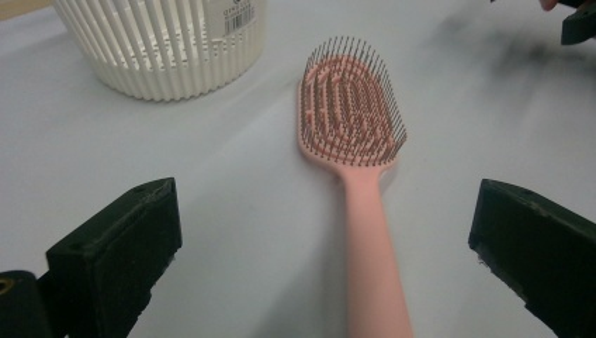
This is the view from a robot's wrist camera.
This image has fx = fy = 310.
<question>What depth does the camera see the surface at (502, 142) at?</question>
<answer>roughly 24.7 cm</answer>
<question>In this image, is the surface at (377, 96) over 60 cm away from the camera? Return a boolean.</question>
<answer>false</answer>
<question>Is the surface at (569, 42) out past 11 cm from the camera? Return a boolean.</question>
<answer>true</answer>
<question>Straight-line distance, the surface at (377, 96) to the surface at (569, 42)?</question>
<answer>roughly 15.2 cm</answer>
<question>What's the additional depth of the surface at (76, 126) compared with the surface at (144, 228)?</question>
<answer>roughly 14.0 cm</answer>
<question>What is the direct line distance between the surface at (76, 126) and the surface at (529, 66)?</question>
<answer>roughly 42.2 cm</answer>
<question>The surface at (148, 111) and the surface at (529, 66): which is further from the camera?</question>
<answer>the surface at (529, 66)</answer>
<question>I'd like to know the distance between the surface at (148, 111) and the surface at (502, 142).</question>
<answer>roughly 28.0 cm</answer>
